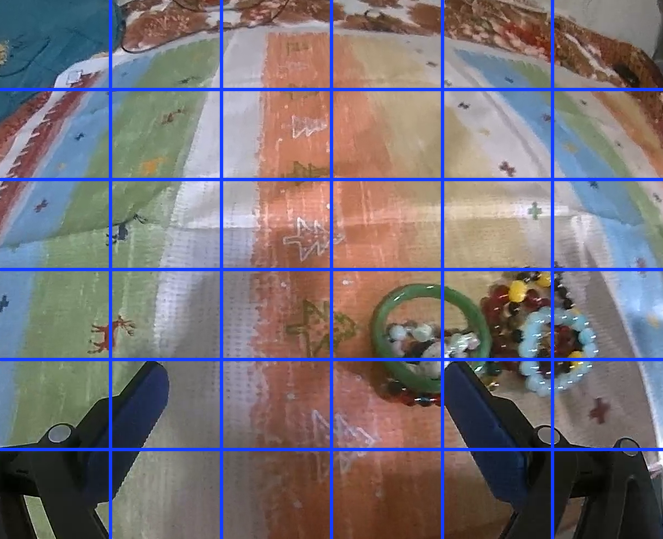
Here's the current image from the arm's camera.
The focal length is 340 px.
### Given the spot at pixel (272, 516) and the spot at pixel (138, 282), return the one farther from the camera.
the spot at pixel (138, 282)

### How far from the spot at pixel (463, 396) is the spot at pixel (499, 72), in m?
0.552 m

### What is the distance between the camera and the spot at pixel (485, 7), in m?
0.557 m

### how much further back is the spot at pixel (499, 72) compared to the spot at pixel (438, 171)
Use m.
0.161 m

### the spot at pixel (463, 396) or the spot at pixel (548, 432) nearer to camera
the spot at pixel (548, 432)

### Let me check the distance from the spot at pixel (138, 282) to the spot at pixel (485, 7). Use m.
0.880 m

